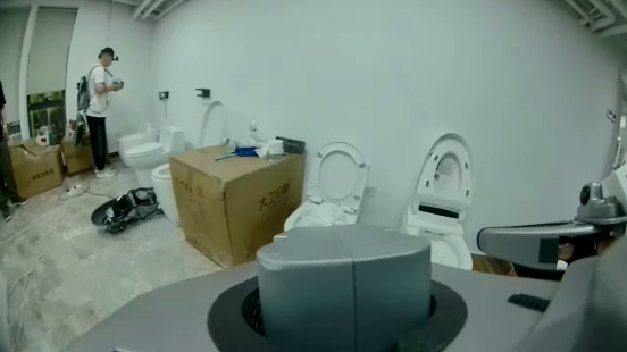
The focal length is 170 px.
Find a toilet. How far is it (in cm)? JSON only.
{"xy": [339, 172], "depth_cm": 105.8}
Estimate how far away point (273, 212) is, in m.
1.093
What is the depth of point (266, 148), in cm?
116.4
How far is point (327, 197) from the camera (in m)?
1.086
